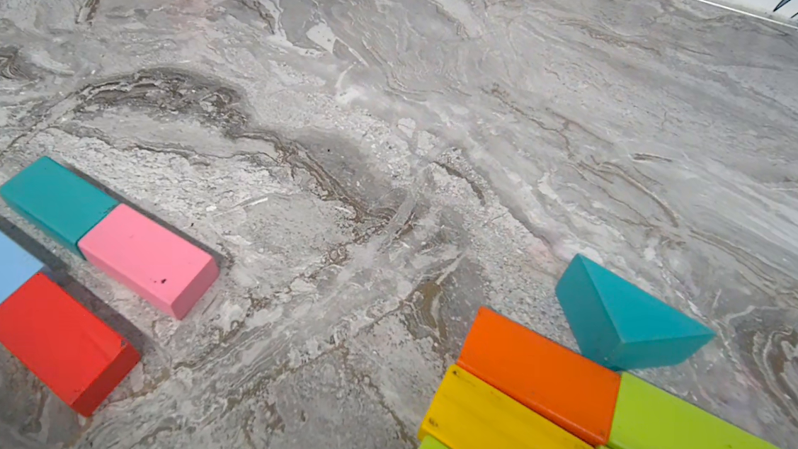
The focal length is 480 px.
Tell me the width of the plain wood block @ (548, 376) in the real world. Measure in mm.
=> ~29mm
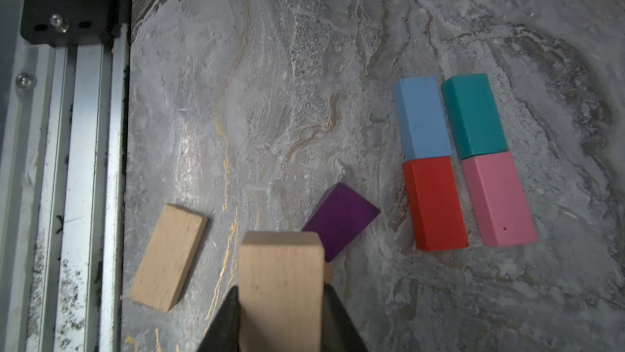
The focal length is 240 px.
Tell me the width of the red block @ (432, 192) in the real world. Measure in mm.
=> ~33mm
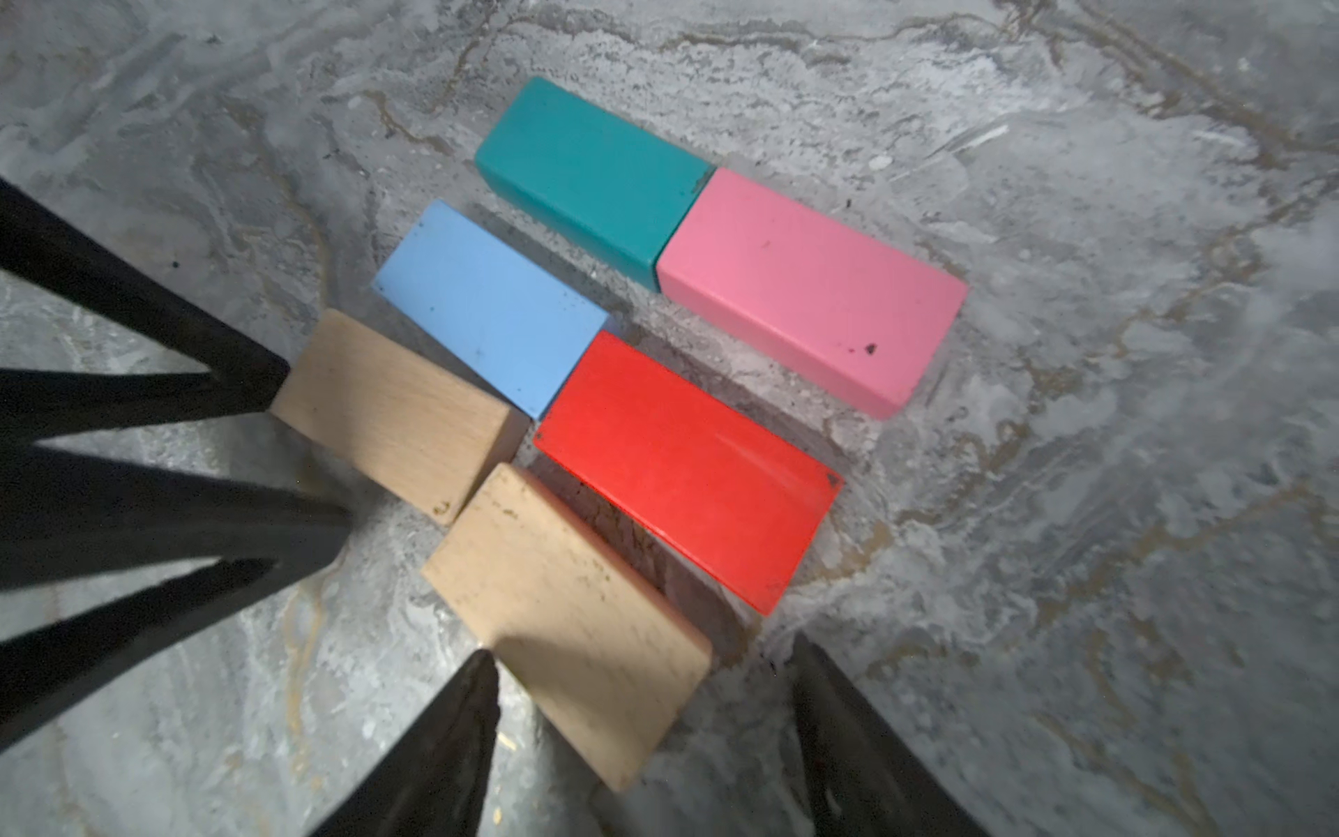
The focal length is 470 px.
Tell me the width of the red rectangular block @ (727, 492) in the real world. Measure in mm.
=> ~28mm
